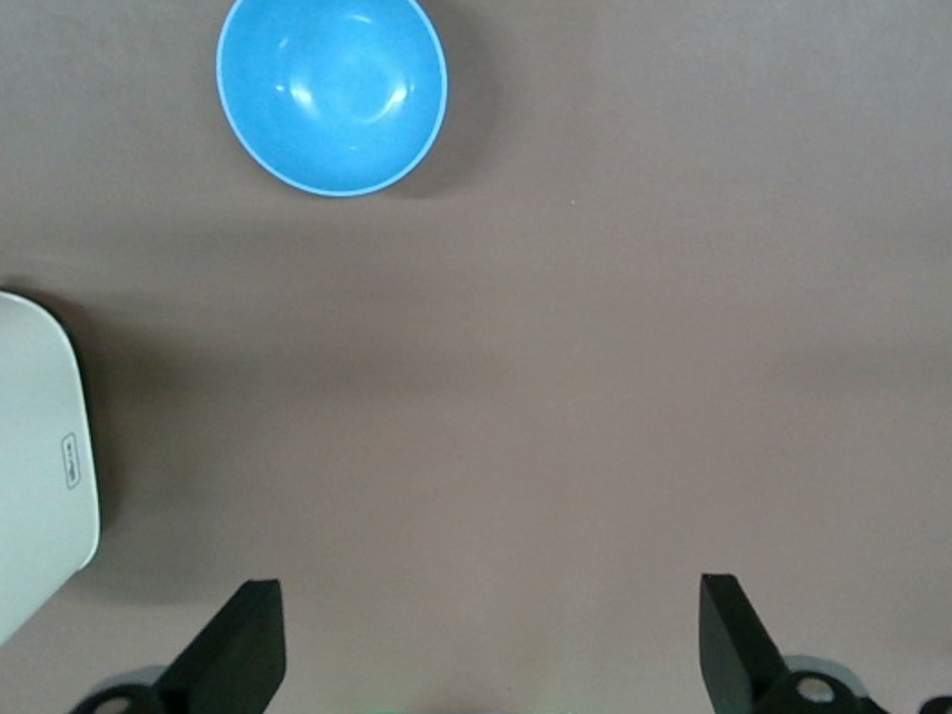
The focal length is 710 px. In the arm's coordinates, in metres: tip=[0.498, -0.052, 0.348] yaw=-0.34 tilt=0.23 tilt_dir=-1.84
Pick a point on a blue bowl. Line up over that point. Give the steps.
Blue bowl: at (329, 62)
Spot straight below the gripper: (515, 254)
Gap right in the picture ≈ -0.115 m
Gap up in the picture ≈ 0.130 m
Picture right, in the arm's axes = (cos(yaw), sin(yaw)) = (cos(-0.34), sin(-0.34)) = (0.943, -0.333)
Picture up, in the arm's axes = (-sin(yaw), cos(yaw)) = (0.333, 0.943)
Move = gap right × picture right + gap up × picture up = -0.115 × (0.943, -0.333) + 0.130 × (0.333, 0.943) = (-0.065, 0.161) m
New position = tip + move = (0.498, -0.052) + (-0.065, 0.161) = (0.433, 0.109) m
Distance to move = √((-0.065)² + 0.161²) = 0.174 m
Lined up before moving (within 0.02 m)? 0.174 ≥ 0.02, so no
